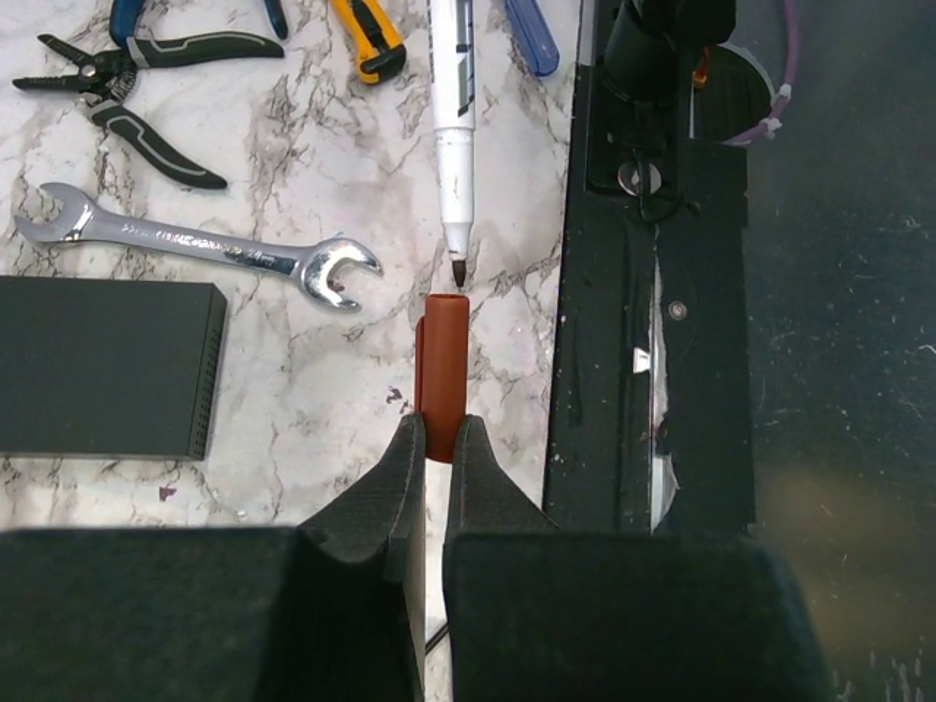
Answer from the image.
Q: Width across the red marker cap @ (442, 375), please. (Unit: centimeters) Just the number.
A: 1.3
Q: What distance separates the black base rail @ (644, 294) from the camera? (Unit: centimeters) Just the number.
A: 37.3
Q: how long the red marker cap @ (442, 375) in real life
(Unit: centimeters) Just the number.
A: 4.0
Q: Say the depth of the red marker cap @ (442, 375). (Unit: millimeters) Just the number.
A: 139
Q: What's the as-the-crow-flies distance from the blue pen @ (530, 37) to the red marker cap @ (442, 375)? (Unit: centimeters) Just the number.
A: 36.8
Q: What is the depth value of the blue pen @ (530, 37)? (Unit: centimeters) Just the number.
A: 41.5
